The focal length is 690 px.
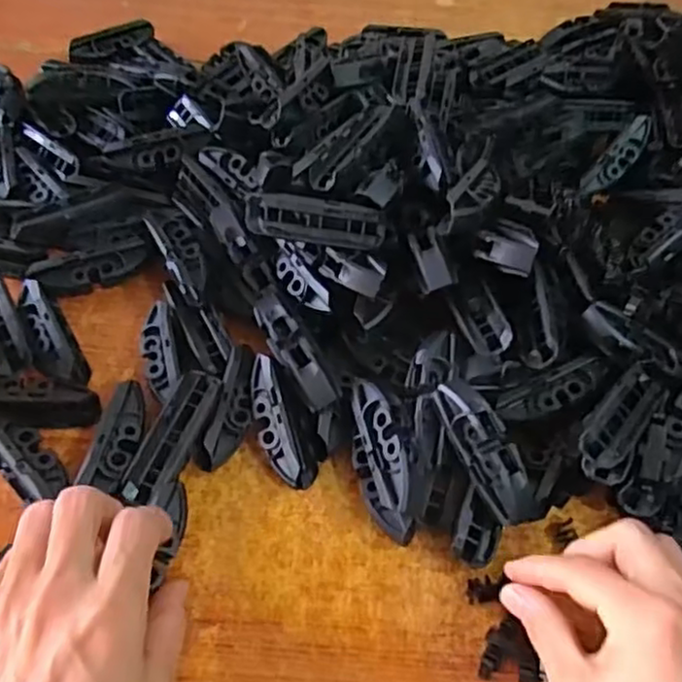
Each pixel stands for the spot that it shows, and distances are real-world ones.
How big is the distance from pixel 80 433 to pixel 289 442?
11.3cm

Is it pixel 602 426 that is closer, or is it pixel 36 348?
pixel 602 426

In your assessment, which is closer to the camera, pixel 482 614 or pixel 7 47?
pixel 482 614

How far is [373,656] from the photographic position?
0.308m

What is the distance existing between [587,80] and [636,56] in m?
0.066

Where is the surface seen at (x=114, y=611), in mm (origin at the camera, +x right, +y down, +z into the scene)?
(-78, 93, 238)

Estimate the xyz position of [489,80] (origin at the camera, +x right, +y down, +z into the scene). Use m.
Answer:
(0.110, -0.194, 0.511)

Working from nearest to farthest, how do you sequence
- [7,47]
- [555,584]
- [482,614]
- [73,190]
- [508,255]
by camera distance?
[555,584], [482,614], [508,255], [73,190], [7,47]

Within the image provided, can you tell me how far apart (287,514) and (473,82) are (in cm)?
34.8

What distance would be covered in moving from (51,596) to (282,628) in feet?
0.366

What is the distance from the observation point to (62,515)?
0.866 feet

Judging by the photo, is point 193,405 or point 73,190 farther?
point 73,190

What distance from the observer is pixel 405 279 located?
37.4cm

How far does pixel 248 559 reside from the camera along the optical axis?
13.00 inches

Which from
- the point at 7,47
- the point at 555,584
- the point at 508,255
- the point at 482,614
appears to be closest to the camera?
the point at 555,584

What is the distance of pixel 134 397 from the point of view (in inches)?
14.17

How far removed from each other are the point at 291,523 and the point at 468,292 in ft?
0.490

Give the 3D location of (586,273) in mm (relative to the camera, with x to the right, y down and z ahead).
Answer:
(134, -37, 376)

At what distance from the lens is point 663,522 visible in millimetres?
330

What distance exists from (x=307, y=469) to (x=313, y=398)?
0.120 ft

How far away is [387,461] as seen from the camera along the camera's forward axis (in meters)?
0.331

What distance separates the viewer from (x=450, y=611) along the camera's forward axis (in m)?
0.322

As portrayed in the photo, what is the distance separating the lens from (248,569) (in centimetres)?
32.7
